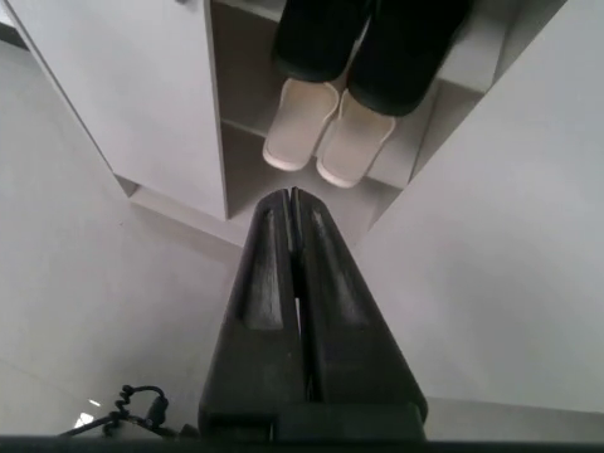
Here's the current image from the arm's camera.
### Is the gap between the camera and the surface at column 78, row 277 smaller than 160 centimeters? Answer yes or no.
yes

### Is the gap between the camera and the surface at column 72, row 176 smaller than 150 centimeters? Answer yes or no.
yes

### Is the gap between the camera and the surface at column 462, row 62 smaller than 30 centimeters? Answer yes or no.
no

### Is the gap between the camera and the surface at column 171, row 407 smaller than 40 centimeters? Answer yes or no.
no

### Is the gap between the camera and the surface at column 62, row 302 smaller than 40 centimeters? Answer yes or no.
no

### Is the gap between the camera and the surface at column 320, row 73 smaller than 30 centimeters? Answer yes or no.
no

